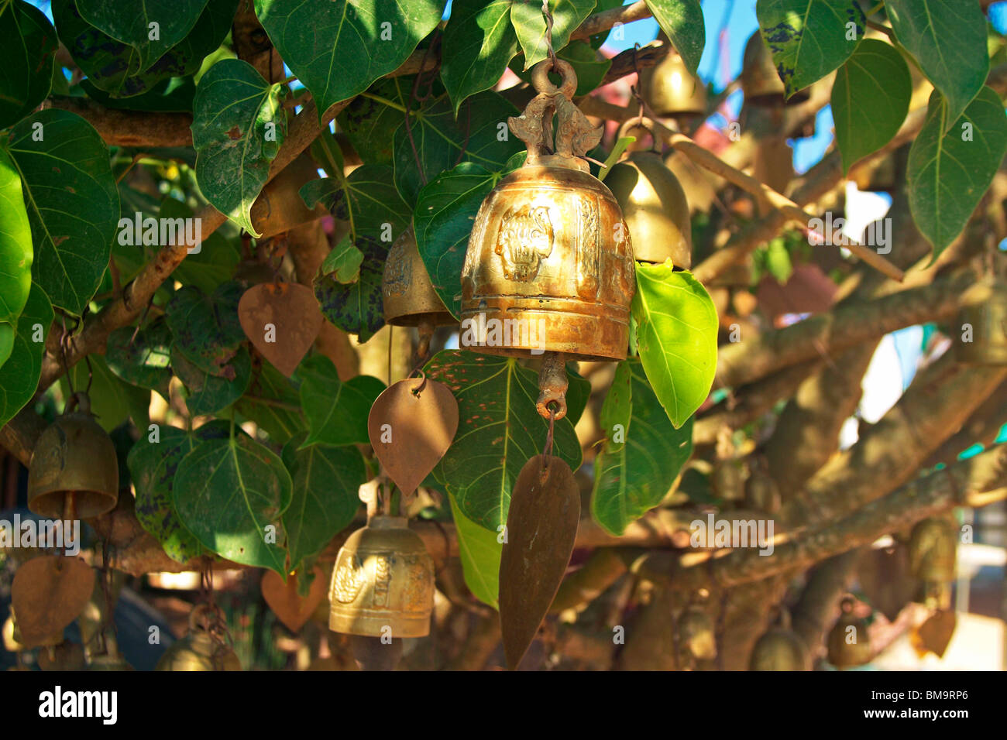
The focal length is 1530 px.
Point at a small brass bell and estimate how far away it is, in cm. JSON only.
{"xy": [549, 244], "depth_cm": 58.6}
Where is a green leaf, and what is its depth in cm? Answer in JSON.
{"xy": [67, 203], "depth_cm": 67.6}
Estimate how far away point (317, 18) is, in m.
0.609
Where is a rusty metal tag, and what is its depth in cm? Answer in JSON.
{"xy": [536, 549], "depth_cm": 61.2}
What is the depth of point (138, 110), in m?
0.781
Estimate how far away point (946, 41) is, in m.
0.632
